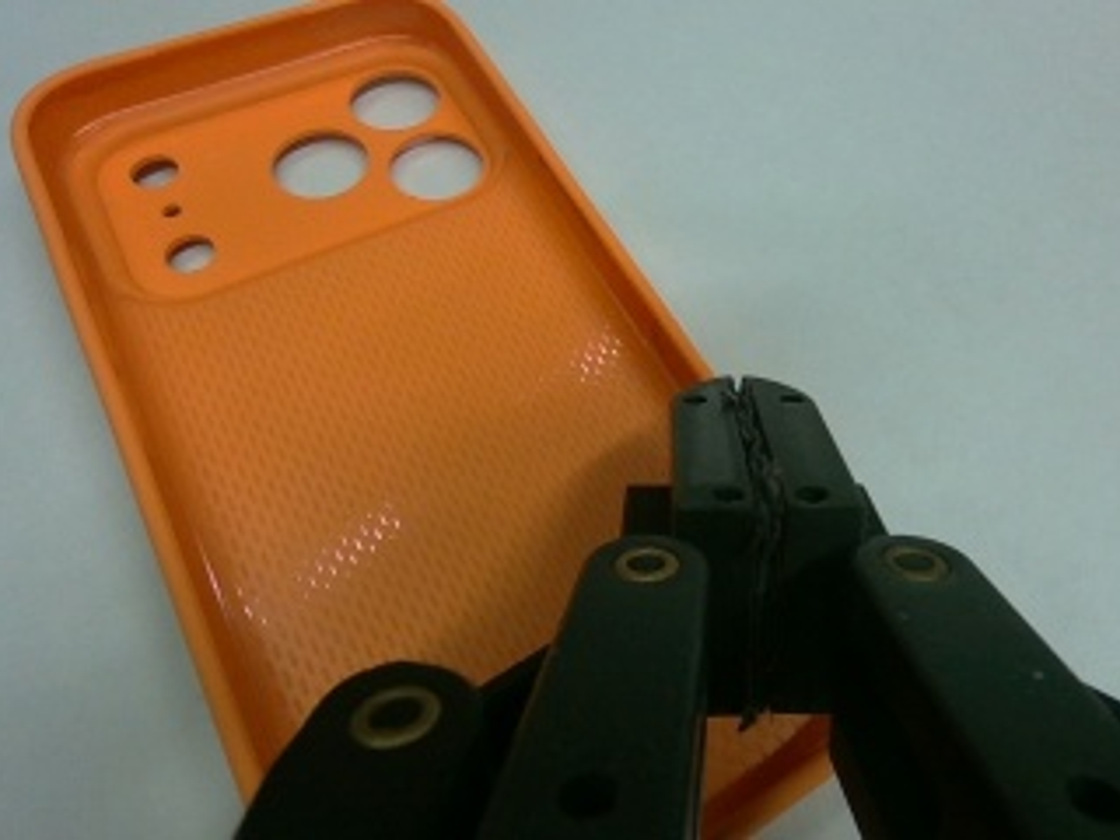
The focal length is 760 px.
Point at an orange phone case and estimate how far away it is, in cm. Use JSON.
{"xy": [390, 383], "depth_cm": 11.7}
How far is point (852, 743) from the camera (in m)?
0.07
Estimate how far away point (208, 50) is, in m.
0.14
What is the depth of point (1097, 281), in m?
0.14
